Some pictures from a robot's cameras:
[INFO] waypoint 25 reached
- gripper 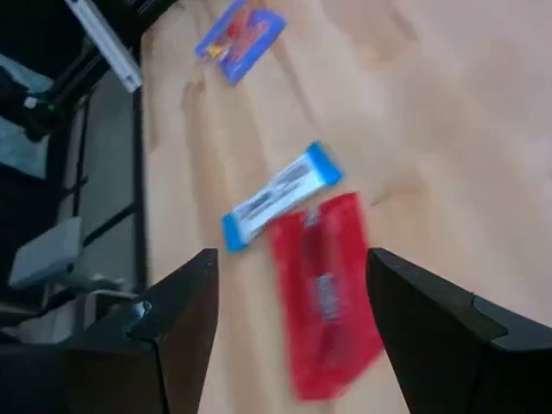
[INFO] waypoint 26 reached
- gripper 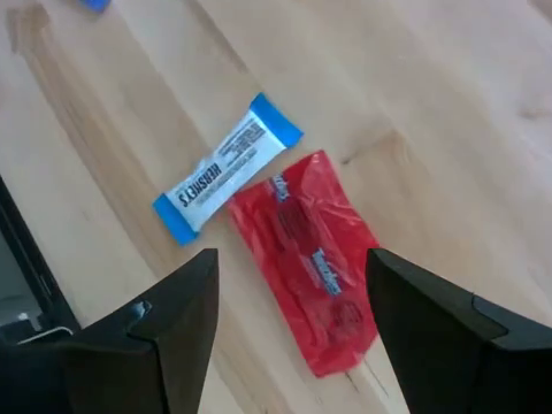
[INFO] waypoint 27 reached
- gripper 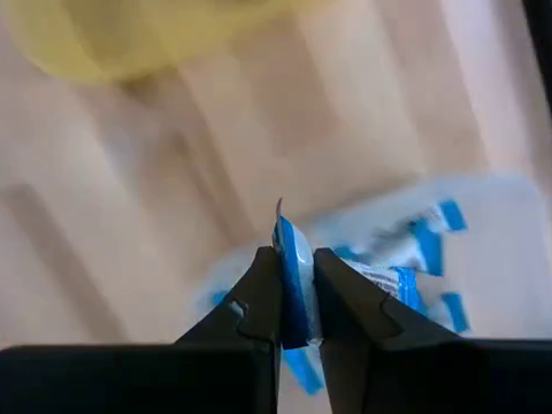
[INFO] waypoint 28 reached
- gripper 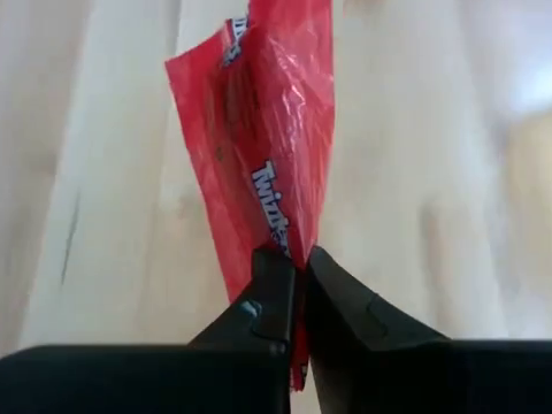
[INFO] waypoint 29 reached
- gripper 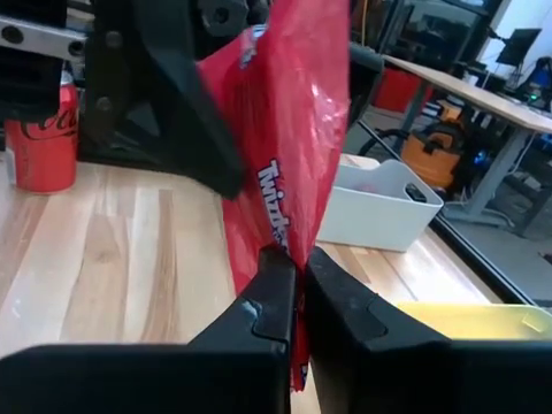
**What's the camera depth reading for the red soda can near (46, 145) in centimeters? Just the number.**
36.1

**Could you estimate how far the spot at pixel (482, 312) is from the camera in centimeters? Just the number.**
33.5

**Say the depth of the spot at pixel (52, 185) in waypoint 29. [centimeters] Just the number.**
38.8

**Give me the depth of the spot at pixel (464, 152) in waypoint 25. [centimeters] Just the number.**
20.1

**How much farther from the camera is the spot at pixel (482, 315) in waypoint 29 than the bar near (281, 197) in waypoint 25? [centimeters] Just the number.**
8.9

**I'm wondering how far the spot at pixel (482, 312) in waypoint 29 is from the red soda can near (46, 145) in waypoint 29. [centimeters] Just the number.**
43.7

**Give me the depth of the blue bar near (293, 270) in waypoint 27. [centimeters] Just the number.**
9.2

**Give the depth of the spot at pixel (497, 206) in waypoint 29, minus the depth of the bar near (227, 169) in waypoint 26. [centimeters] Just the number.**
296.5

